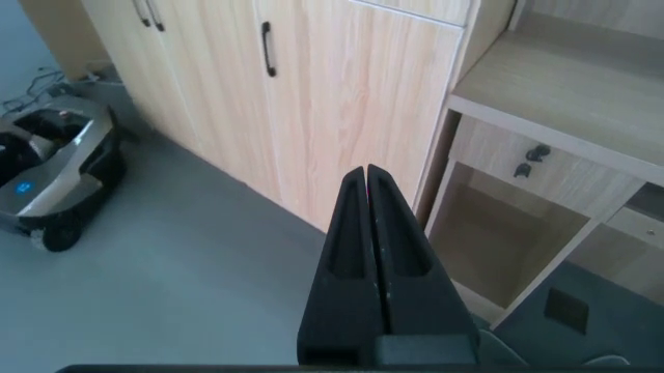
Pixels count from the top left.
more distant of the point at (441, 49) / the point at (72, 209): The point at (72, 209).
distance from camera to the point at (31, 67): 1.650m.
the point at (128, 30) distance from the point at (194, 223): 0.638m.
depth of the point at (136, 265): 1.104m.
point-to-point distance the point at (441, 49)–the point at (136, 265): 1.093m.
